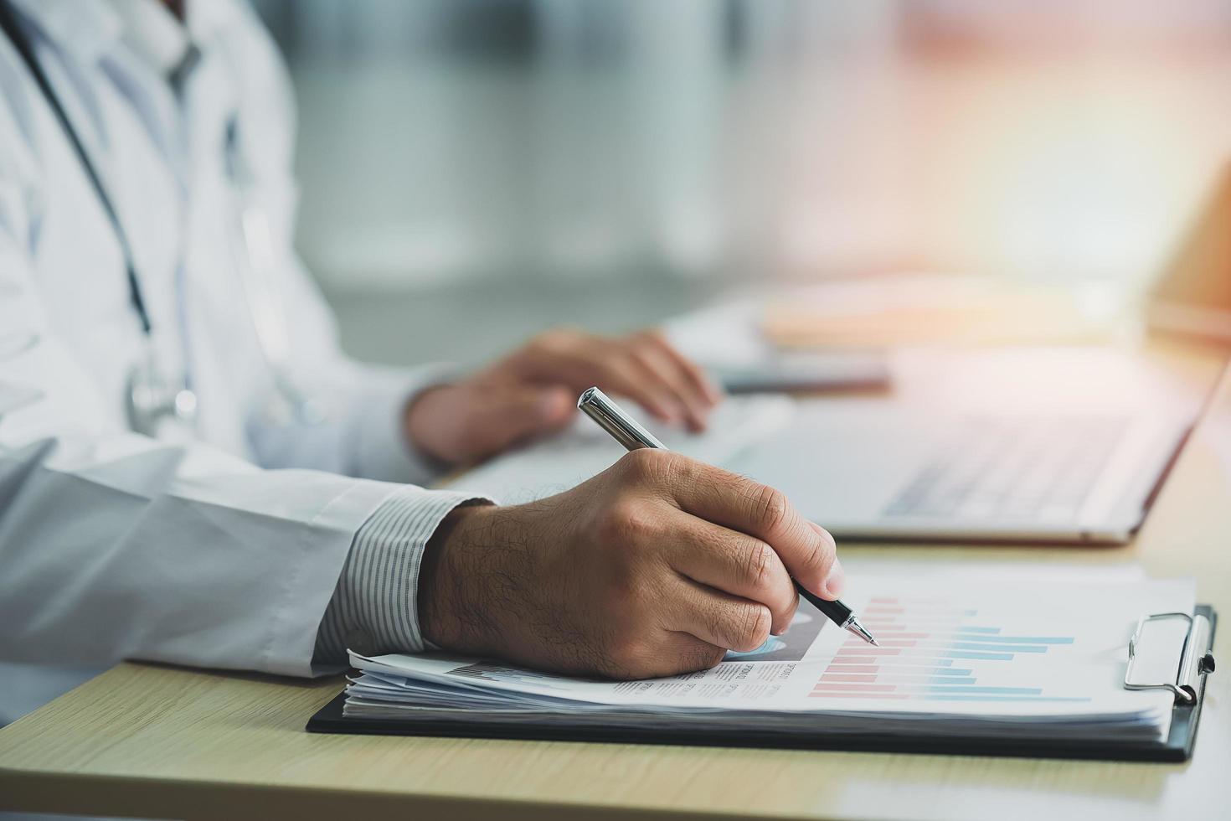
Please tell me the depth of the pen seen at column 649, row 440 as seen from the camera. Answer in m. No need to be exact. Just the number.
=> 0.69
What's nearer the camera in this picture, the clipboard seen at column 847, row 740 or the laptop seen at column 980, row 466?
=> clipboard
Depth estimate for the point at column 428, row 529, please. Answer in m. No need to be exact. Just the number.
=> 0.69
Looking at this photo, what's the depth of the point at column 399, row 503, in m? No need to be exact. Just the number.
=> 0.71
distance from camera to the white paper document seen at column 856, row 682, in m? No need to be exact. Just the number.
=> 0.62
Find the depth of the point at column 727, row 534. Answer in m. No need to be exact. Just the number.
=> 0.63
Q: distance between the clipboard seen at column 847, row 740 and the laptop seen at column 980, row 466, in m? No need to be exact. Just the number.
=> 0.37
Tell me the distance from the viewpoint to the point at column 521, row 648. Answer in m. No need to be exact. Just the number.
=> 0.65
